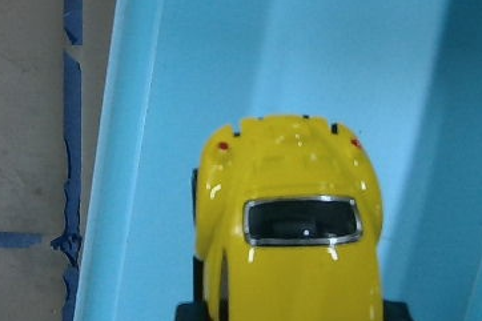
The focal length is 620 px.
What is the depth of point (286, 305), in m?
0.131
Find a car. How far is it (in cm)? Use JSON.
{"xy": [289, 261], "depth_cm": 13.1}
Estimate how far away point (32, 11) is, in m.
0.333
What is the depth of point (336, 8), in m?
0.339
